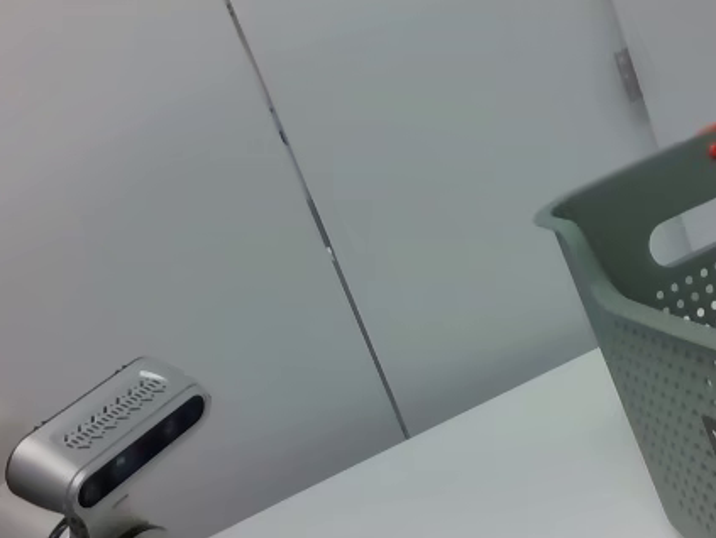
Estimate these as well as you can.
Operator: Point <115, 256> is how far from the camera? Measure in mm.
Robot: 885
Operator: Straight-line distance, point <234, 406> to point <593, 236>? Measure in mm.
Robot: 452
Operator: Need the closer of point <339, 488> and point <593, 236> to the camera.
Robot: point <593, 236>
